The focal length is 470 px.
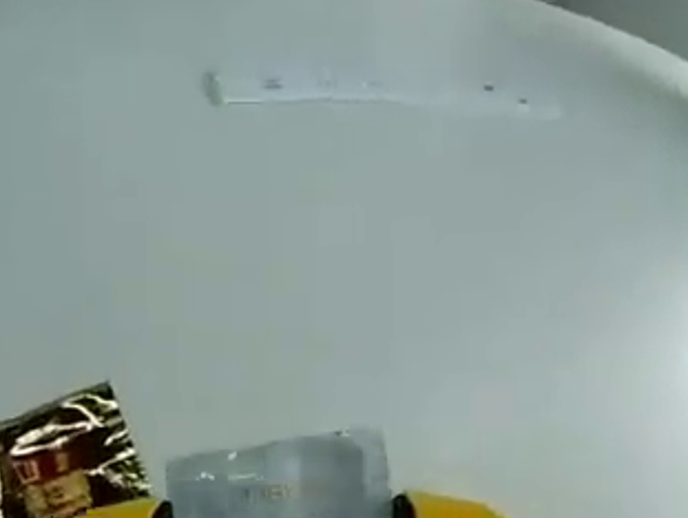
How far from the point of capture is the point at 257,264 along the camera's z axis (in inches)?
8.10

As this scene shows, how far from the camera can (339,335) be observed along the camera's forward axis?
0.19 metres

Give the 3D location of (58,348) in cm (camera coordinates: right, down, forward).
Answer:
(-11.2, 3.5, 15.7)

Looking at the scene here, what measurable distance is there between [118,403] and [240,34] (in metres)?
0.37

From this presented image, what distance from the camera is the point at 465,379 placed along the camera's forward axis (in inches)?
7.15

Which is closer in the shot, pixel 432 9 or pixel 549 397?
pixel 549 397

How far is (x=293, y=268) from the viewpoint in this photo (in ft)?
0.68

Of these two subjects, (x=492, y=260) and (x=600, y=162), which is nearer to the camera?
(x=492, y=260)

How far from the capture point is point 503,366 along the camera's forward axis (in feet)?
0.62

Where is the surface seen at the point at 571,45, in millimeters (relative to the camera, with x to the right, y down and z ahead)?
(378, -342, 635)

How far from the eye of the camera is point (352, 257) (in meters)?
0.22

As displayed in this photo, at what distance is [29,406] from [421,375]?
0.15 metres

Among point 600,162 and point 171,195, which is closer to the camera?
point 171,195

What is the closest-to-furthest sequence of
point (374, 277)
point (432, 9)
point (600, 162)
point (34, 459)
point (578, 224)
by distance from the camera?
point (34, 459)
point (374, 277)
point (578, 224)
point (600, 162)
point (432, 9)

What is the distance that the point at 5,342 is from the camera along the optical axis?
153 mm

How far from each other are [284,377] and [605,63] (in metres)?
0.73

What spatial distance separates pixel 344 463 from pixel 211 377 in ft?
0.21

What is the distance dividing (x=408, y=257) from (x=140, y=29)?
37.3 centimetres

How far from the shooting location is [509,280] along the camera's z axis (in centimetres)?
22.7

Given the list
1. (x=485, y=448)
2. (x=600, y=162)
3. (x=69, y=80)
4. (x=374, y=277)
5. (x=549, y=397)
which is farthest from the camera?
(x=600, y=162)

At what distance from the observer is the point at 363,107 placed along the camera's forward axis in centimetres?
32.6

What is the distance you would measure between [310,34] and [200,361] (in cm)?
36.8

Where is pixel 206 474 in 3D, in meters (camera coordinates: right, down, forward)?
(-0.043, 0.071, 0.136)
